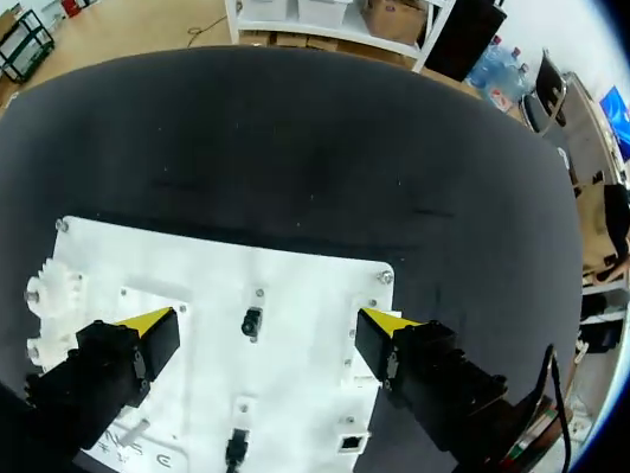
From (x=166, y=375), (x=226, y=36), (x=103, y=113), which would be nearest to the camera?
(x=166, y=375)

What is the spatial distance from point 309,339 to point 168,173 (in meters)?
0.167

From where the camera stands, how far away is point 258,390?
14.6 cm

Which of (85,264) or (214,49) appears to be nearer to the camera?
(85,264)

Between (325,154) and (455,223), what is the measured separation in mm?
129

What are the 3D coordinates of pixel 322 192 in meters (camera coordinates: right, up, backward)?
(0.006, 0.033, -0.187)

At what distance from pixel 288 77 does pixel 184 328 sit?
0.775ft

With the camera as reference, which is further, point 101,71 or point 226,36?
point 226,36

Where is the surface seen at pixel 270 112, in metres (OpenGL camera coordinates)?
(-0.036, 0.108, -0.196)

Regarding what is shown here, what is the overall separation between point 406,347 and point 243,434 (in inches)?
5.16

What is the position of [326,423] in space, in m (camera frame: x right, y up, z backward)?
(0.014, -0.137, -0.146)

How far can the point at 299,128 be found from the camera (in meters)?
0.196

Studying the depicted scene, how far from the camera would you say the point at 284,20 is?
3.115ft

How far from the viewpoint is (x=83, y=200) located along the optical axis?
15.6cm

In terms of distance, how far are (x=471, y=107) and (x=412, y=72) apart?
0.088 m

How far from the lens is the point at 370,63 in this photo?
0.228 metres

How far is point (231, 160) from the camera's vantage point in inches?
7.18

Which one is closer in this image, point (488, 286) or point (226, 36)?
point (488, 286)

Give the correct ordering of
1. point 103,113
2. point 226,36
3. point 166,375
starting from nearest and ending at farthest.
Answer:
1. point 166,375
2. point 103,113
3. point 226,36

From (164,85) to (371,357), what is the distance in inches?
11.31

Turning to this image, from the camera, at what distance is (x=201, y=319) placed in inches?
5.95

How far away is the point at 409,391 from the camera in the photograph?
6.2cm

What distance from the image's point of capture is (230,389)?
0.143 metres
